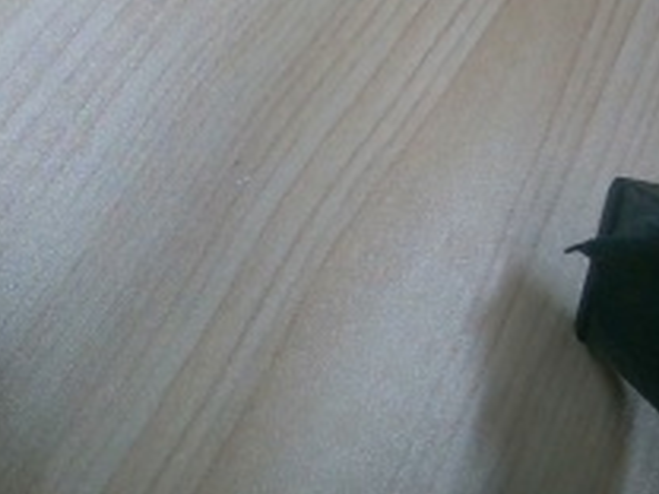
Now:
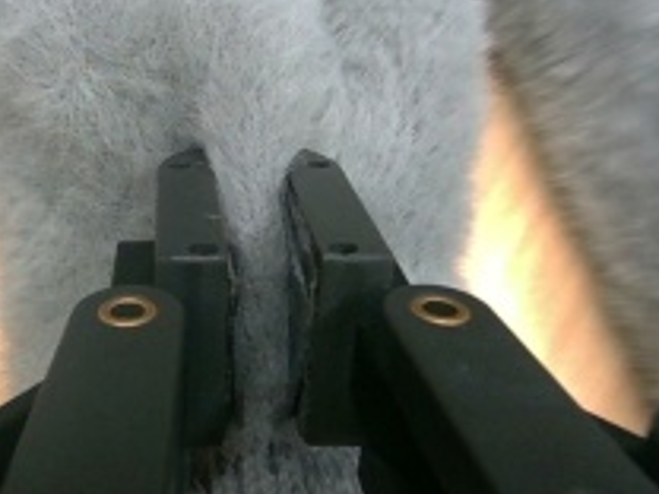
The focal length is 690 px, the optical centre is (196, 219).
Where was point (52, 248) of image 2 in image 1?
out of view
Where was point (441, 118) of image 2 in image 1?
out of view
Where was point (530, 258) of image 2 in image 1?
out of view
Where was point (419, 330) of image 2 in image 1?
on the gripper
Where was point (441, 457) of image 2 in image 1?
on the gripper
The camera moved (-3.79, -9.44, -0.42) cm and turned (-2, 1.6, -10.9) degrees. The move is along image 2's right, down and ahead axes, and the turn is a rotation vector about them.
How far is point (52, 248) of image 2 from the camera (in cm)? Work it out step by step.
In image 1: out of view, so can't triangulate
Estimated depth ≈ 11.3 cm
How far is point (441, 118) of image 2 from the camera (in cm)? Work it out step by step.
In image 1: out of view, so can't triangulate
Estimated depth ≈ 12.8 cm
